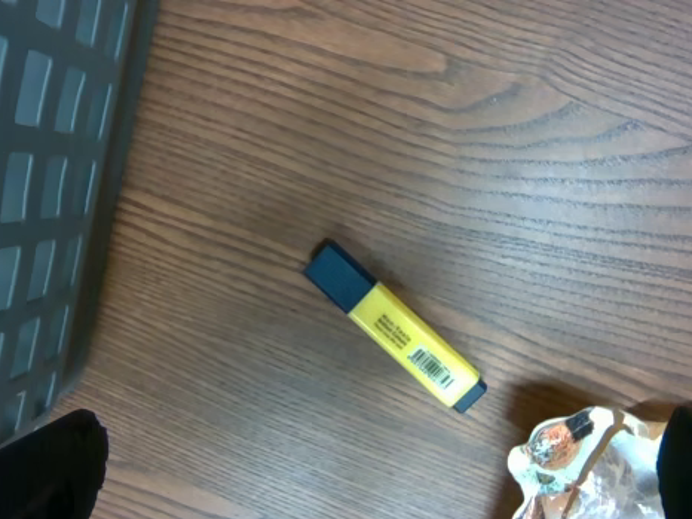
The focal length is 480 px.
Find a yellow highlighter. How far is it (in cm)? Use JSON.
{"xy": [351, 287], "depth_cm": 25.1}
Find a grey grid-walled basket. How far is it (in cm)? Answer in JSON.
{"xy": [14, 72], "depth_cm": 15.5}
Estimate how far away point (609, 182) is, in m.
0.248
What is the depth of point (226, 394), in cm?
28.5
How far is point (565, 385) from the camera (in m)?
0.265
